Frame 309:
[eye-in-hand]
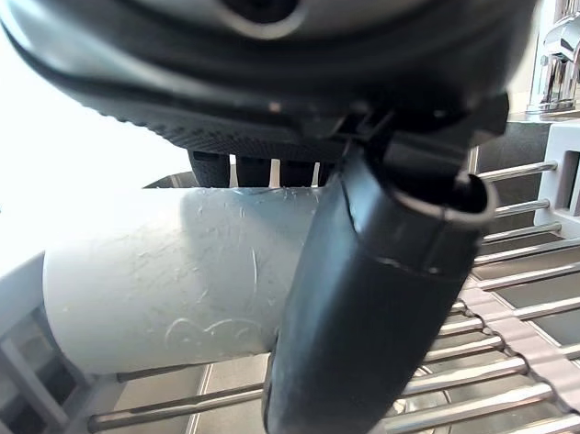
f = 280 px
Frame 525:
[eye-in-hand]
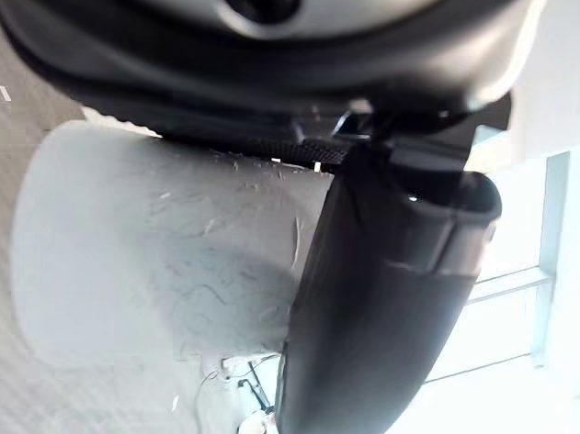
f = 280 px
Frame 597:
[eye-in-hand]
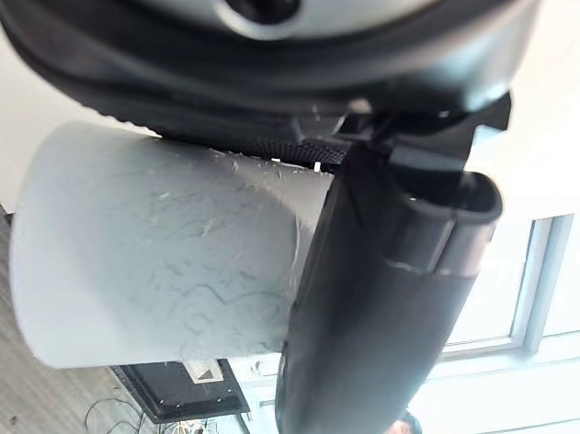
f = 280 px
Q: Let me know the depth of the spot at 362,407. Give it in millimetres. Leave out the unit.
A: 69
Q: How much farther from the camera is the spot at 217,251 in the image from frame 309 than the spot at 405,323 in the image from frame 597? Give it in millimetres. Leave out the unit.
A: 32
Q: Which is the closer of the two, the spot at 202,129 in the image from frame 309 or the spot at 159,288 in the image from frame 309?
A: spot at 202,129 in the image from frame 309
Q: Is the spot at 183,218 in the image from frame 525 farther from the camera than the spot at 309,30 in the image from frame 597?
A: yes
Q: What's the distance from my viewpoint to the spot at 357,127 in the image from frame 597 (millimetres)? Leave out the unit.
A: 61
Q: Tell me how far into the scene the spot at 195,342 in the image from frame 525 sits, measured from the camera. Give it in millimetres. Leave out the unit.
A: 87
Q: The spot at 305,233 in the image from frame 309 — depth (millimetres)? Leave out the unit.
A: 89
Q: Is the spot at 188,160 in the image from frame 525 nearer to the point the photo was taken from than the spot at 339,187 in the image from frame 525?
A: no
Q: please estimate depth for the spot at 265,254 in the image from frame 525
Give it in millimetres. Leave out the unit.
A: 86
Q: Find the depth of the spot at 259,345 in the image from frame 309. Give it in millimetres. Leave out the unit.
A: 93
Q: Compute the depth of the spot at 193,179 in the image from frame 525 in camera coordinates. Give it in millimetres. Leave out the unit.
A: 84
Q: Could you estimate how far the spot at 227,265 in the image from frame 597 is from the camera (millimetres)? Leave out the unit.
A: 86
